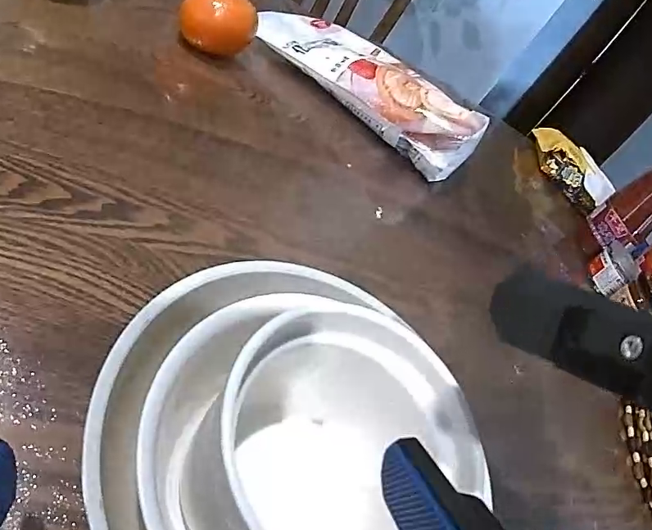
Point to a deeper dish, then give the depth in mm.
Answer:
(171, 428), 116 mm

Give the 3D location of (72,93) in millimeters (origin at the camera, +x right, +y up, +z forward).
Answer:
(-137, 100, 245)

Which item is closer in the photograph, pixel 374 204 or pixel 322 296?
pixel 322 296

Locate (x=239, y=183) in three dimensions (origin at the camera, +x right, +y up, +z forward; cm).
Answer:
(-4.7, 4.5, 27.3)

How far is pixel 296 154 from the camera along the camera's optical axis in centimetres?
32.5

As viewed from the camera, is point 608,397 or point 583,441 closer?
point 583,441

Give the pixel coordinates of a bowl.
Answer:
(327, 493)

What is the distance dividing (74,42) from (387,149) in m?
0.253

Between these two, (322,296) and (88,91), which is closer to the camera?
(322,296)

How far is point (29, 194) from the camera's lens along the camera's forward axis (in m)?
0.190

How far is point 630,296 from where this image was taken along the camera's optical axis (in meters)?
0.476

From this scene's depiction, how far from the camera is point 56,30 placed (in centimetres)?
27.6

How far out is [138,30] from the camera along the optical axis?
1.067 ft

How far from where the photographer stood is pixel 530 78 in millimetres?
3207

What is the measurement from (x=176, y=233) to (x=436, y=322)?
0.539ft

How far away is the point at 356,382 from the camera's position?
6.29 inches

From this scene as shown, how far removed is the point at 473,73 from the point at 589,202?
3.417 feet

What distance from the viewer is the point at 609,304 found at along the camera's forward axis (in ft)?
0.331

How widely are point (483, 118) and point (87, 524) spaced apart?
0.421m
